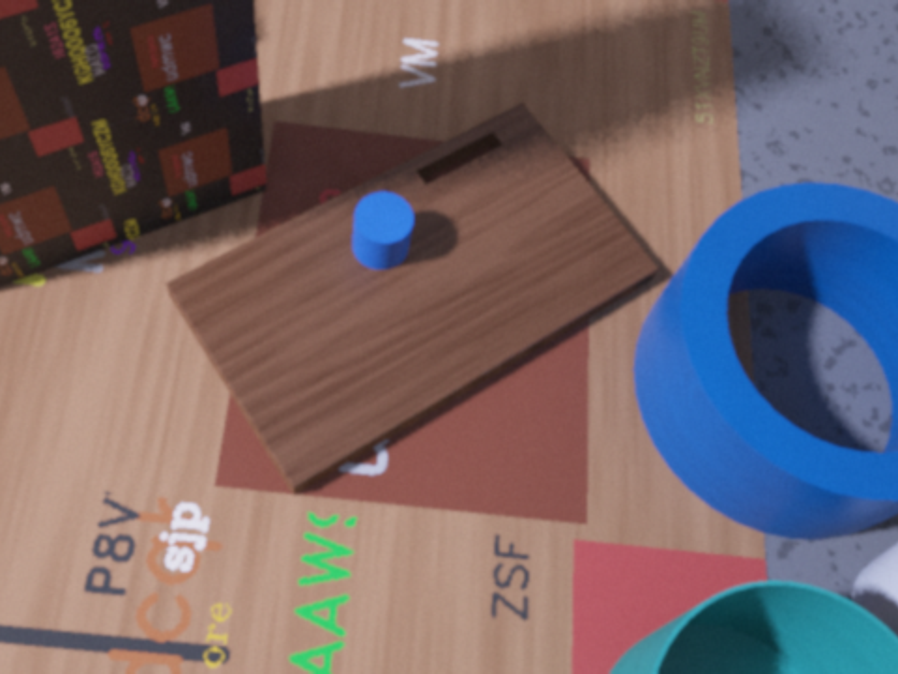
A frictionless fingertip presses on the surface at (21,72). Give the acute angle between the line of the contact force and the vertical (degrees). 90°
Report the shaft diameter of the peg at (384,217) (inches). 0.8 in
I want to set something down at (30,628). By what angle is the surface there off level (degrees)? 0°
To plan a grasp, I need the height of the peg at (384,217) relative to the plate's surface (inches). 0.7 in
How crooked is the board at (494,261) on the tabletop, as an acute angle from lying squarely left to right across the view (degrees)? 34°
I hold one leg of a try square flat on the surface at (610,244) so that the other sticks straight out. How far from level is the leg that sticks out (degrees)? 90°
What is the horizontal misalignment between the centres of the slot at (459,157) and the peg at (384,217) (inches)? 1.8 in
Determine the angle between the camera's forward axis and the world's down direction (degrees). 25°
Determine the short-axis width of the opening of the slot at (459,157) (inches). 0.3 in
